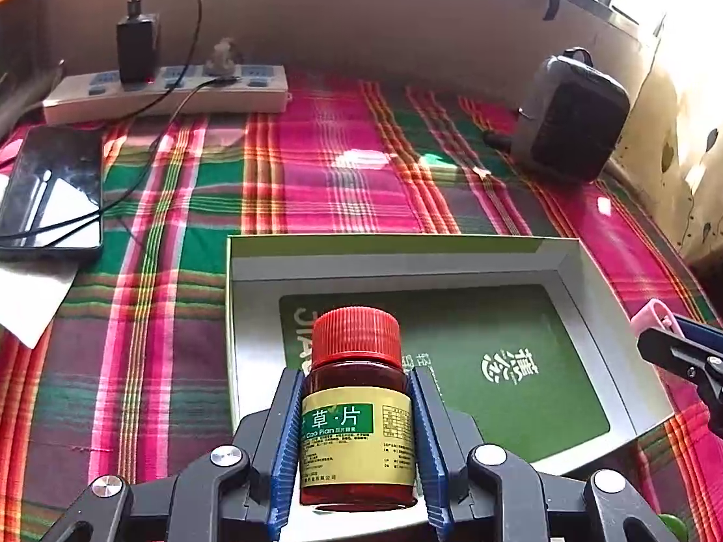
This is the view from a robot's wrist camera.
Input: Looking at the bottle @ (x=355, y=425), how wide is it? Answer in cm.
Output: about 2.8 cm
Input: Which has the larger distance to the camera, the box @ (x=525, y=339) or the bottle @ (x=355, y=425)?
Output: the box
